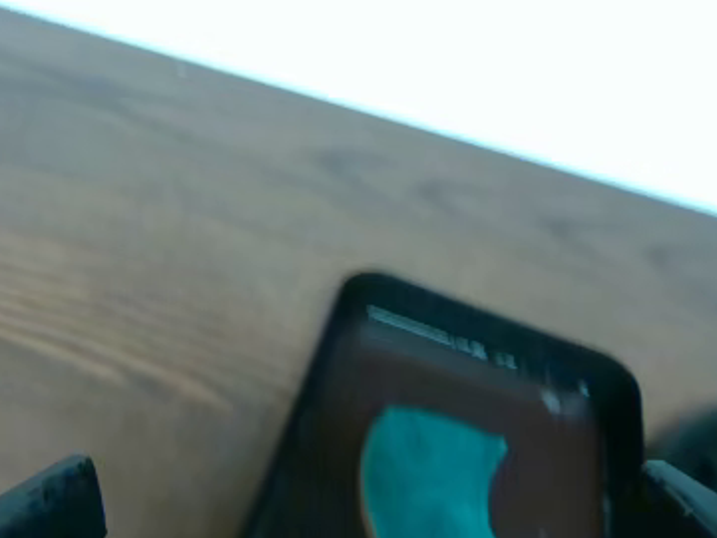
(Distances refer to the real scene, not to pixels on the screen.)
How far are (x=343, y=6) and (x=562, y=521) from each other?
406 millimetres

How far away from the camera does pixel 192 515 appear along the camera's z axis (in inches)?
11.98

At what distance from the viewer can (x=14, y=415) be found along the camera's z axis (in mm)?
318

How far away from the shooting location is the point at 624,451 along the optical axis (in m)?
0.37

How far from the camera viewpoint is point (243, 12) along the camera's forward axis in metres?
0.53

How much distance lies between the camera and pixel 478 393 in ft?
1.27

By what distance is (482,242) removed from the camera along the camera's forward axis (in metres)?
0.50

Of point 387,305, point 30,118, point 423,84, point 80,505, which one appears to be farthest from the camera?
point 423,84

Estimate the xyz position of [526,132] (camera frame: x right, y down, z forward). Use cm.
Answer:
(15.2, -12.3, 57.9)

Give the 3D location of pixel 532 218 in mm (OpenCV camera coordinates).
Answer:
(147, -43, 543)

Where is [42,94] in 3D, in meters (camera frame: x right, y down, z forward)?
(-0.244, -0.135, 0.501)

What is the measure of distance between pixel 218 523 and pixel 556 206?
1.301 feet

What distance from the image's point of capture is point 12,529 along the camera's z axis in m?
0.07

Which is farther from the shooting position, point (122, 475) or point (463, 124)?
point (463, 124)

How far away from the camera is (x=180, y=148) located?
1.628 ft

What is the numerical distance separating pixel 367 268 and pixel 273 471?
17.9 centimetres

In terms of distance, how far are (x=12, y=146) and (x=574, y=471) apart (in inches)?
16.75

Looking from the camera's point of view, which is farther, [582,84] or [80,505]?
[582,84]

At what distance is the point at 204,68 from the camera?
582 millimetres

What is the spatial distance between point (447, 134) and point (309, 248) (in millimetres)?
211

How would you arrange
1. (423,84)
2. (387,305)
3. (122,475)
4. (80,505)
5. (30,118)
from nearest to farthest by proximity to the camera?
(80,505) → (122,475) → (387,305) → (30,118) → (423,84)

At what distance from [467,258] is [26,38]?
415 millimetres

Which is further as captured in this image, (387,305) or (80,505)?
(387,305)
